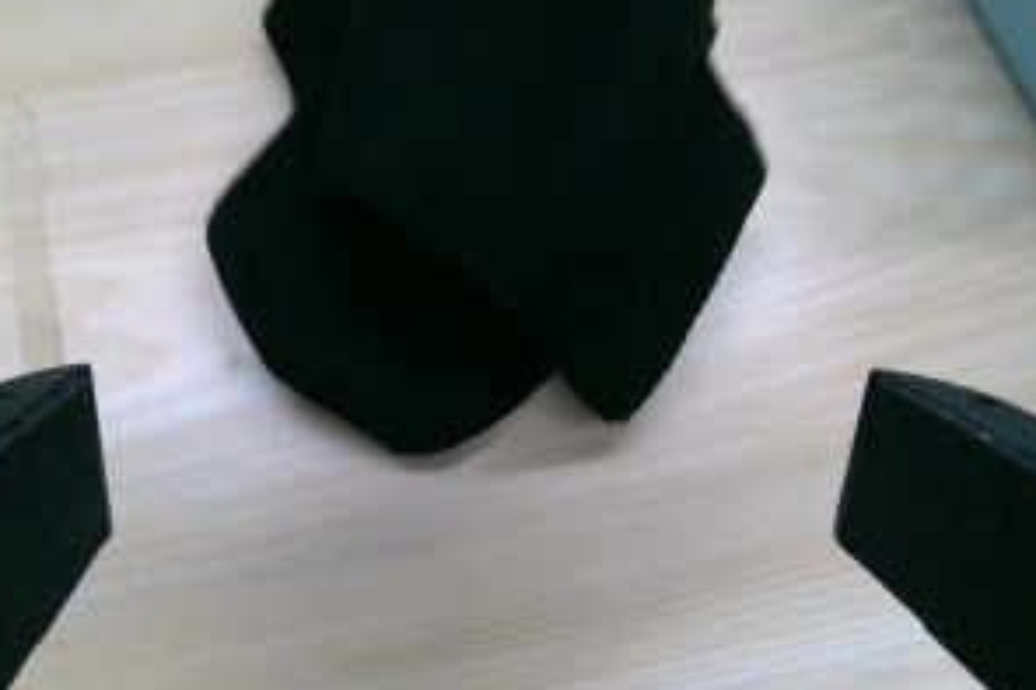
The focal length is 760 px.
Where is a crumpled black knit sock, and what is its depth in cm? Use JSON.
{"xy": [502, 218], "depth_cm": 14.3}
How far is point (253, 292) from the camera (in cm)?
17.7
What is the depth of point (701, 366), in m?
0.176
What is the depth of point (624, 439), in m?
0.171
